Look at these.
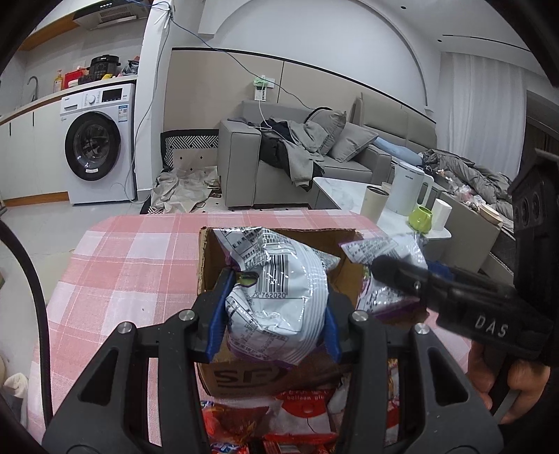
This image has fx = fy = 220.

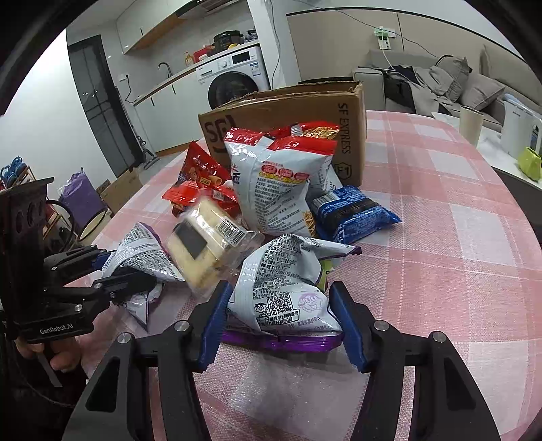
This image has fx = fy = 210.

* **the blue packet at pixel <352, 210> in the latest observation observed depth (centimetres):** 18.2
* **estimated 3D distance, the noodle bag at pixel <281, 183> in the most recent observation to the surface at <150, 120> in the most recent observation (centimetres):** 328.1
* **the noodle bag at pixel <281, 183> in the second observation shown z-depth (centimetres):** 14.9
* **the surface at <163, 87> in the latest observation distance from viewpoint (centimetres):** 182.1
